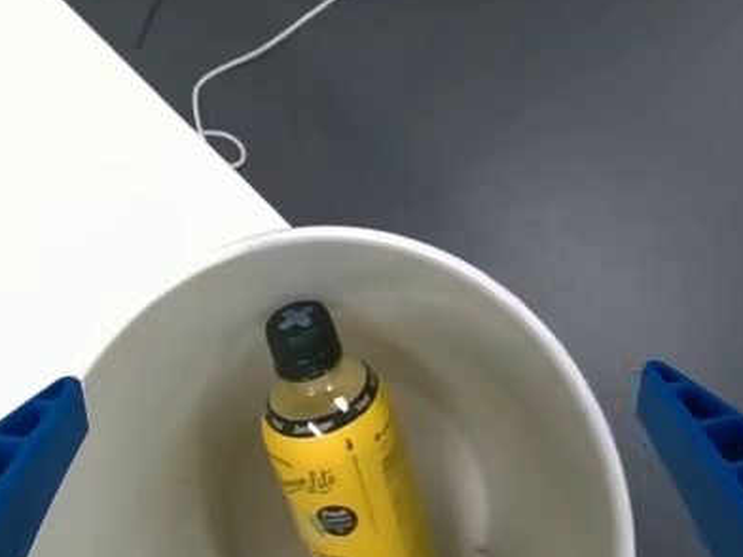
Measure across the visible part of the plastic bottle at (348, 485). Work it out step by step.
Actual size ≈ 6.0 cm
Endpoints: (288, 506), (410, 465)
Apparent size = √((410 - 288)² + (506 - 465)²) = 129 px
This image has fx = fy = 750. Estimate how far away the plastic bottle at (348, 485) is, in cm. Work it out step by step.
Depth = focal length · actual size / apparent size = 750 · 6.0 / 129 = 34.9 cm
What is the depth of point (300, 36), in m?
1.46
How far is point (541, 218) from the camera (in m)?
1.28
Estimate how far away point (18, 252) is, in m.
0.54
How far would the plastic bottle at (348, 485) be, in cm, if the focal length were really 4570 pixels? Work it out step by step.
Depth = focal length · actual size / apparent size = 4570 · 6.0 / 129 = 212.6 cm
